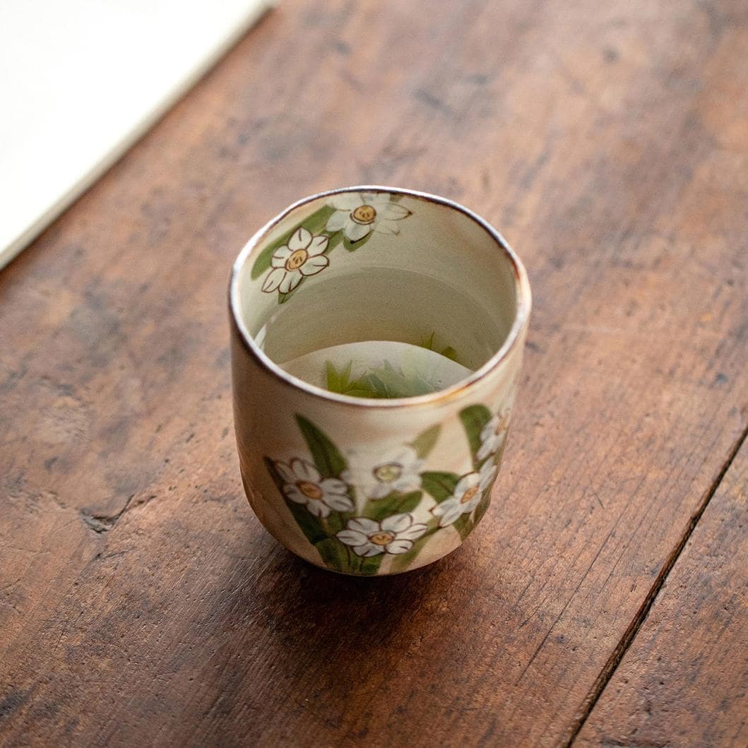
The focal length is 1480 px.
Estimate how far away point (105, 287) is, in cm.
49.8
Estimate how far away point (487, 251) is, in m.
0.392
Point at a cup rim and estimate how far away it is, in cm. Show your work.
Position in the image: (385, 402)
Edges: (228, 304), (529, 313)
Size in the image = √((529 - 228)² + (313 - 304)²) = 301 px
True size ≈ 7.4 cm
Distance = focal length · true size / size in the image = 1480 · 7.4 / 301 = 36.4 cm
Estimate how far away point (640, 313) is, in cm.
49.1
